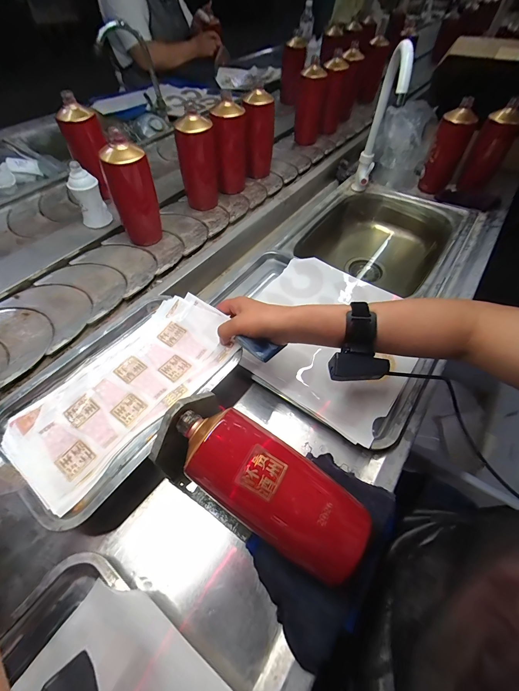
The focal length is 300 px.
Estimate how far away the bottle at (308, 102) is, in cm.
88.6
